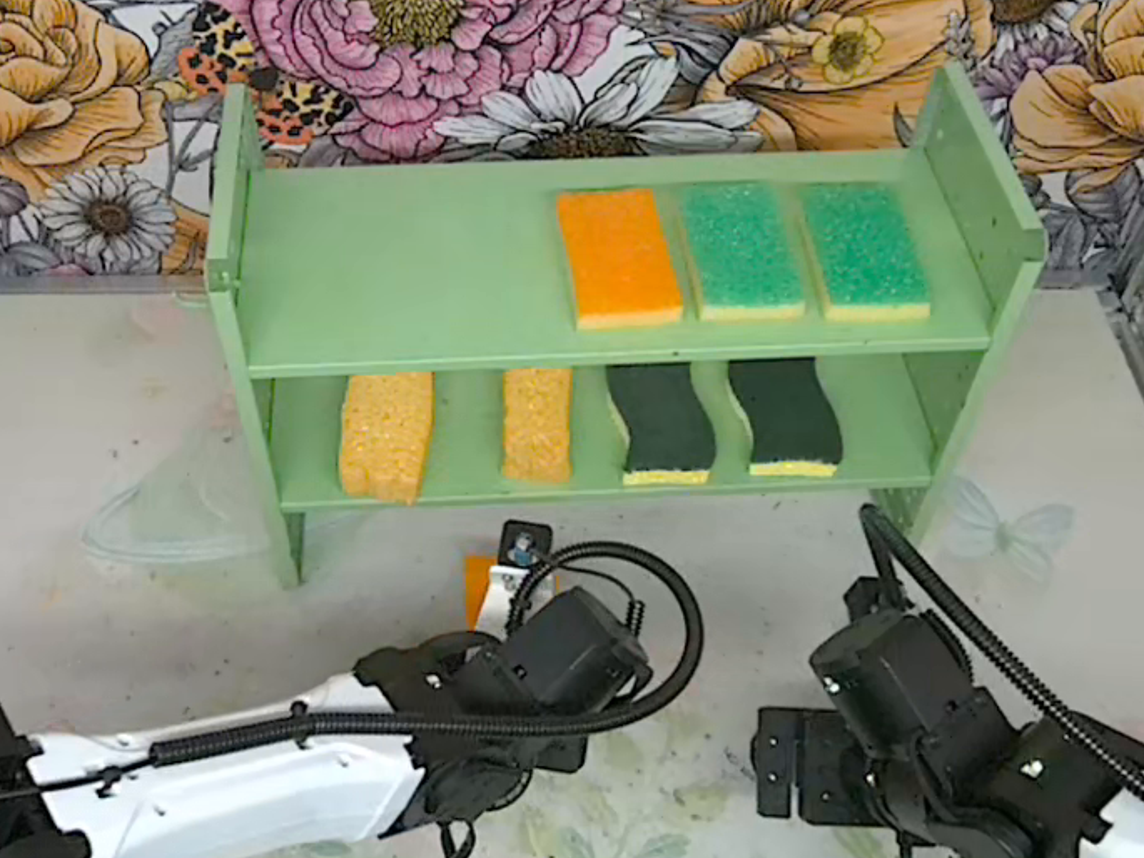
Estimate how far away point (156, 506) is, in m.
1.081
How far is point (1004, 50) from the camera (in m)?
1.101
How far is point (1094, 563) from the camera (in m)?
1.039
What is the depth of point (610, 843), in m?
0.891
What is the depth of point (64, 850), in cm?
44.8
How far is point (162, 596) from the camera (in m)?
1.016
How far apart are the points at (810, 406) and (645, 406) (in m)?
0.126
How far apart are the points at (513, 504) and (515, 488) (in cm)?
1.2
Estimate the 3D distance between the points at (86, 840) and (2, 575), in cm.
62.7
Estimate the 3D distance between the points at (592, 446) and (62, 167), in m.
0.587
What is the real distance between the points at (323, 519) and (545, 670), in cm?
45.1
